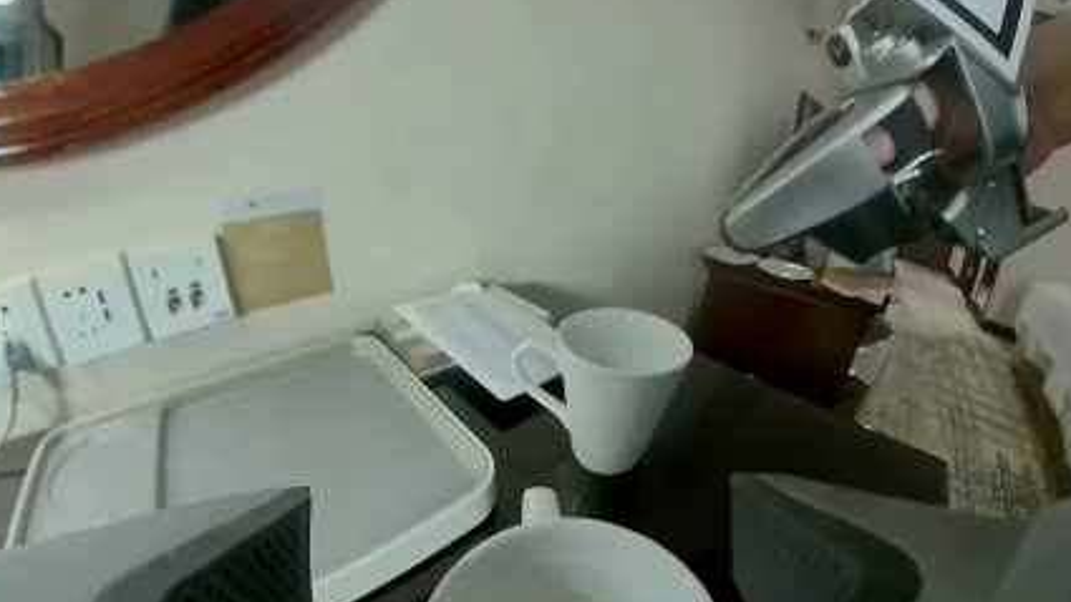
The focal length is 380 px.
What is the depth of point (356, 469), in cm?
23.1
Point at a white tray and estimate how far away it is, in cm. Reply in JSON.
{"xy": [338, 421], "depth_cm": 26.9}
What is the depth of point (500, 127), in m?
0.483
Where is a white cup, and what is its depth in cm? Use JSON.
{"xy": [618, 358], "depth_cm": 26.2}
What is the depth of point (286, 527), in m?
0.065
